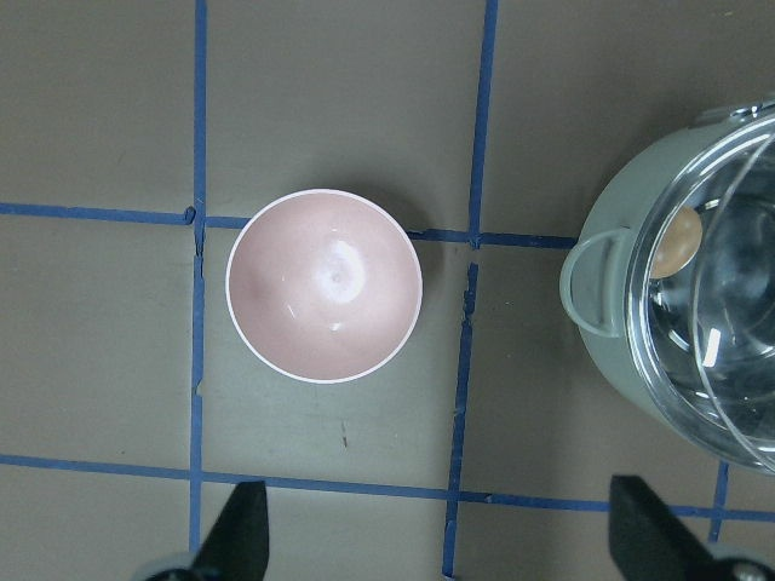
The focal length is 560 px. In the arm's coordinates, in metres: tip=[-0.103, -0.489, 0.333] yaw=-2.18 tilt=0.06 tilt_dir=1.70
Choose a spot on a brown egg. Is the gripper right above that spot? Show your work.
Brown egg: at (682, 239)
Going straight down, the gripper lands at: (421, 303)
Offset right in the picture ≈ 0.188 m
Offset up in the picture ≈ 0.059 m
Picture right, in the arm's axes = (cos(yaw), sin(yaw)) = (cos(-2.18), sin(-2.18)) = (-0.572, -0.820)
Picture up, in the arm's axes = (-sin(yaw), cos(yaw)) = (0.820, -0.572)
Move = offset right · picture right + offset up · picture up = 0.188 · (-0.572, -0.820) + 0.059 · (0.820, -0.572) = (-0.059, -0.188) m
New position = tip + move = (-0.103, -0.489) + (-0.059, -0.188) = (-0.162, -0.677) m
Length of the move = √((-0.059)² + (-0.188)²) = 0.197 m
Lined up (within 0.02 m)? 0.197 ≥ 0.02, so no
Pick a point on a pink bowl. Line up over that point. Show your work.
Pink bowl: at (323, 277)
Going straight down, the gripper lands at: (421, 303)
Offset right in the picture ≈ -0.083 m
Offset up in the picture ≈ 0.023 m
Picture right, in the arm's axes = (cos(yaw), sin(yaw)) = (cos(-2.18), sin(-2.18)) = (-0.572, -0.820)
Picture up, in the arm's axes = (-sin(yaw), cos(yaw)) = (0.820, -0.572)
Move = offset right · picture right + offset up · picture up = -0.083 · (-0.572, -0.820) + 0.023 · (0.820, -0.572) = (0.066, 0.055) m
New position = tip + move = (-0.103, -0.489) + (0.066, 0.055) = (-0.037, -0.434) m
Length of the move = √(0.066² + 0.055²) = 0.086 m
Lined up to begin with (within 0.02 m)? 0.086 ≥ 0.02, so no
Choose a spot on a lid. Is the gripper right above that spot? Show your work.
Lid: at (733, 281)
Going straight down, the gripper lands at: (421, 303)
Offset right in the picture ≈ 0.243 m
Offset up in the picture ≈ 0.024 m
Picture right, in the arm's axes = (cos(yaw), sin(yaw)) = (cos(-2.18), sin(-2.18)) = (-0.572, -0.820)
Picture up, in the arm's axes = (-sin(yaw), cos(yaw)) = (0.820, -0.572)
Move = offset right · picture right + offset up · picture up = 0.243 · (-0.572, -0.820) + 0.024 · (0.820, -0.572) = (-0.119, -0.213) m
New position = tip + move = (-0.103, -0.489) + (-0.119, -0.213) = (-0.222, -0.702) m
Length of the move = √((-0.119)² + (-0.213)²) = 0.244 m
Lined up (within 0.02 m)? 0.244 ≥ 0.02, so no
